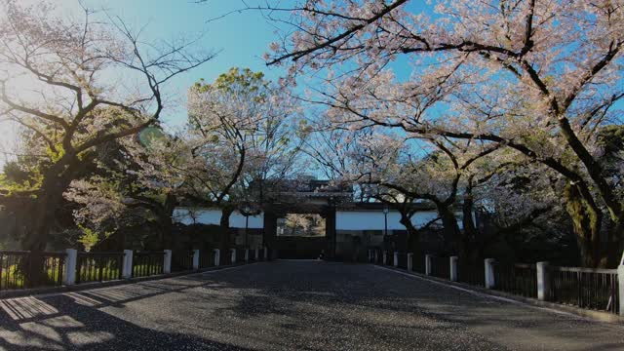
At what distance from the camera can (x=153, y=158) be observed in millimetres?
23812

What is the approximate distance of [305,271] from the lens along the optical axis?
84.7 feet

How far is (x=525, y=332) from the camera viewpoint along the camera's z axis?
782 cm

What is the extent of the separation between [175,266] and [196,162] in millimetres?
5066

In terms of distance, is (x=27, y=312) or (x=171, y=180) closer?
(x=27, y=312)

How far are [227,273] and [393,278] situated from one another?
7.43 m

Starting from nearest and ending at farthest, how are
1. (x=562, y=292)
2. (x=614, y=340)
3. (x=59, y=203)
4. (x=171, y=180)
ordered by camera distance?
(x=614, y=340) < (x=562, y=292) < (x=171, y=180) < (x=59, y=203)

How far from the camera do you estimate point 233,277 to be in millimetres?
20203

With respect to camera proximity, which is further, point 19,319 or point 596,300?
point 596,300

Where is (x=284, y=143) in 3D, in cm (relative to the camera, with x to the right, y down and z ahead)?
(-199, -227, 3631)

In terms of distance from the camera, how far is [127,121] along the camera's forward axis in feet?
74.1

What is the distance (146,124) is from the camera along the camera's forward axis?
1577 cm

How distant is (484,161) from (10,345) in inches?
668

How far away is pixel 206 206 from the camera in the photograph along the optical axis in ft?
94.4

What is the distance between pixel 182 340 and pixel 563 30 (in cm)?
962

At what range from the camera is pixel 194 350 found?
6.04 m

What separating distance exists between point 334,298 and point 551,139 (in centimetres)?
716

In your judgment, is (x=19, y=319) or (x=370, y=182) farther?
(x=370, y=182)

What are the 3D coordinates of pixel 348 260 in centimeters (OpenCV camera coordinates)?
(337, 787, 4684)

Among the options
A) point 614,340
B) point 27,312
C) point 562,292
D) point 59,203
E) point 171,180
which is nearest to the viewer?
point 614,340

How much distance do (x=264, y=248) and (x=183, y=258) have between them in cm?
1992

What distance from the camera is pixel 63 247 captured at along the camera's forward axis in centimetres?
3095

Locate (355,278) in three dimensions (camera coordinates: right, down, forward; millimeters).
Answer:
(1796, 4257, 21016)
